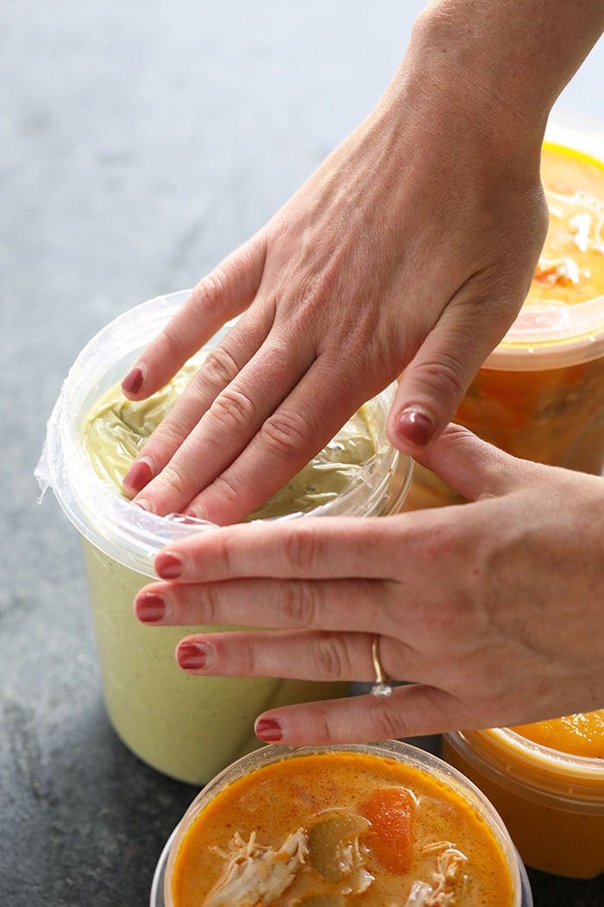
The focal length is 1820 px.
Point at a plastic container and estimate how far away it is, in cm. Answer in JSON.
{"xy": [130, 549], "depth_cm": 54.9}
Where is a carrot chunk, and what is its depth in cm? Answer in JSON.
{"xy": [391, 827], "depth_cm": 53.8}
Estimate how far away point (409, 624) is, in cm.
48.5
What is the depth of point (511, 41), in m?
0.56
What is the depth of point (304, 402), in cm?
54.7
